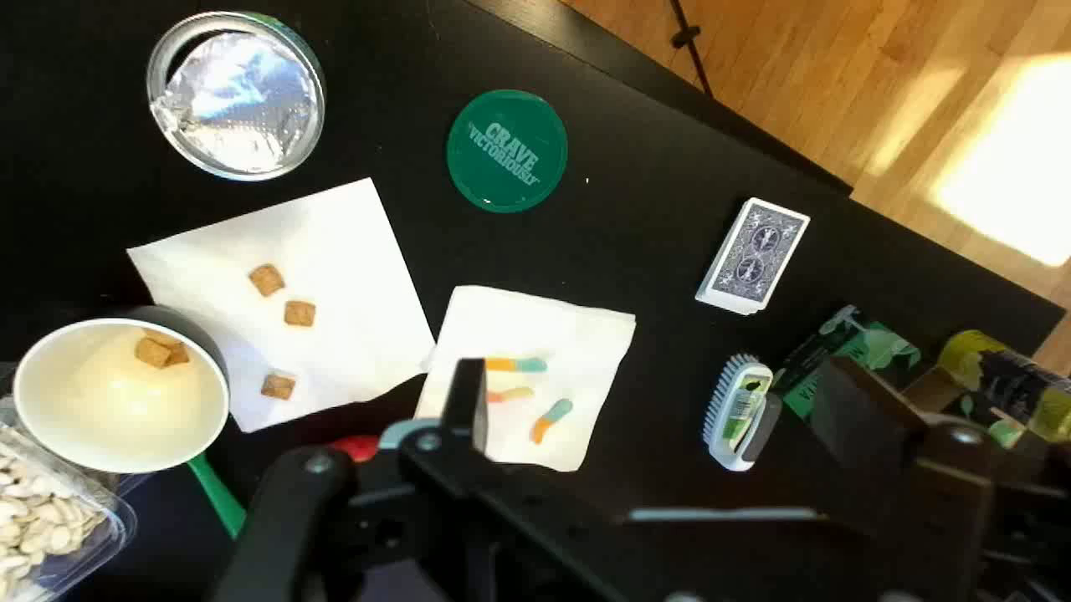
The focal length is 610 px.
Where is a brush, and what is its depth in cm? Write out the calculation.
Location: (740, 414)
Opposite edges: (718, 463), (763, 364)
Span in pixels = sqrt((763 - 718)^2 + (463 - 364)^2) = 109 px
True span ≈ 10.3 cm
Distance = focal length * true span / span in pixels = 610 * 10.3 / 109 = 57.6 cm
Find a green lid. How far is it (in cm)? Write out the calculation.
Location: (505, 151)
Opposite edges: (506, 89), (506, 213)
Span in pixels = 213 - 89 = 124 px
True span ≈ 8.7 cm
Distance = focal length * true span / span in pixels = 610 * 8.7 / 124 = 42.8 cm
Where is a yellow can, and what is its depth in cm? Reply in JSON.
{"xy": [1013, 387], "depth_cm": 54.5}
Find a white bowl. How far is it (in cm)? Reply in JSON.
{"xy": [93, 409], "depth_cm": 40.9}
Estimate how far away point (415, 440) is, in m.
0.113
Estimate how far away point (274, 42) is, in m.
0.310
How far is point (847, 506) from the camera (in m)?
0.727
